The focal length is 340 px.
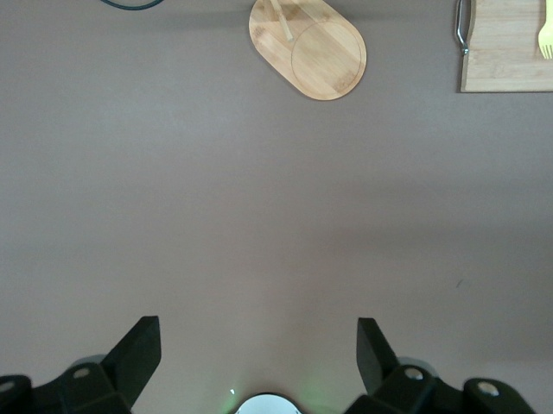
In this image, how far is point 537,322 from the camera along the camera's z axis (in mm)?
662

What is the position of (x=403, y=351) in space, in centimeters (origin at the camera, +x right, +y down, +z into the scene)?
(25.4, 29.0, 68.3)

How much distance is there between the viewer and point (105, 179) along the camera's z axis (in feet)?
2.084

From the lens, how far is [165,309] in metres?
0.682

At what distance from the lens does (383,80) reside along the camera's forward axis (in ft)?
1.923

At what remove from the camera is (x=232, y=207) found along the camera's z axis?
25.10 inches

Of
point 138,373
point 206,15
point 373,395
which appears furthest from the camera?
point 206,15

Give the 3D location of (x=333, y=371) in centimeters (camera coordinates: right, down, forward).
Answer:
(11.3, 33.7, 69.7)

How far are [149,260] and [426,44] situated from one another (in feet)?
2.127

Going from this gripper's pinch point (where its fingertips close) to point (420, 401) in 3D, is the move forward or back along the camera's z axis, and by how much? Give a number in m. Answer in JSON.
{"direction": "back", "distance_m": 0.072}

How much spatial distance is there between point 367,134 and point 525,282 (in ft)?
1.403

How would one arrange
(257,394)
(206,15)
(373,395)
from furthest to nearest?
1. (257,394)
2. (206,15)
3. (373,395)

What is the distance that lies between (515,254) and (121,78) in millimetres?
807

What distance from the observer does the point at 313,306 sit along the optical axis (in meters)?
0.671

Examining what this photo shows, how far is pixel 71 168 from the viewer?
63.3 cm

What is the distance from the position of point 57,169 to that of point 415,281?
72.4 cm

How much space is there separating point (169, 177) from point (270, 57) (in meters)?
0.283

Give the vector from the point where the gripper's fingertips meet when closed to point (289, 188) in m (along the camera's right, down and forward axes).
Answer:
(0.030, -0.104, 0.463)

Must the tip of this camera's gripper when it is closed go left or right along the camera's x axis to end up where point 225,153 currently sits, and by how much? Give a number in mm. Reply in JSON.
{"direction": "left", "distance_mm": 88}

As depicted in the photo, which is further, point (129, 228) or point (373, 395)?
point (129, 228)

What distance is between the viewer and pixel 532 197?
2.022 ft

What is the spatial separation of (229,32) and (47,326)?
27.37 inches

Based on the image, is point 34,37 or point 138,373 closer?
point 138,373

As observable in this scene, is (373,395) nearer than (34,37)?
Yes

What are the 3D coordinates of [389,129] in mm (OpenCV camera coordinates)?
(198, -146, 602)

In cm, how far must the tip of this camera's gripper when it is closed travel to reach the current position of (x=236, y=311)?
53.9

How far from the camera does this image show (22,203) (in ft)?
2.129
